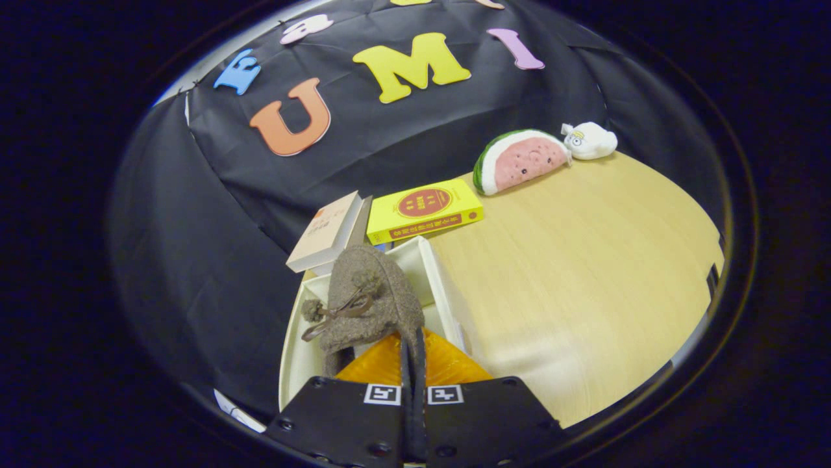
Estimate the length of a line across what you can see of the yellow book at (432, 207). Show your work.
True size ≈ 27.1 cm
Opposite edges: (368, 223), (477, 197)
Apparent size = √((477 - 368)² + (223 - 197)²) = 112 px
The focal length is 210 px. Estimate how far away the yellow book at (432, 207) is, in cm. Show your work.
Distance = focal length × true size / apparent size = 210 × 27.1 / 112 = 50.8 cm
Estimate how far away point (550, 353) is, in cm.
18.3
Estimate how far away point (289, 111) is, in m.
0.523
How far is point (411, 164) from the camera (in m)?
0.742
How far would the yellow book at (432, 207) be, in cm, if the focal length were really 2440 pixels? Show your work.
Distance = focal length × true size / apparent size = 2440 × 27.1 / 112 = 590.4 cm
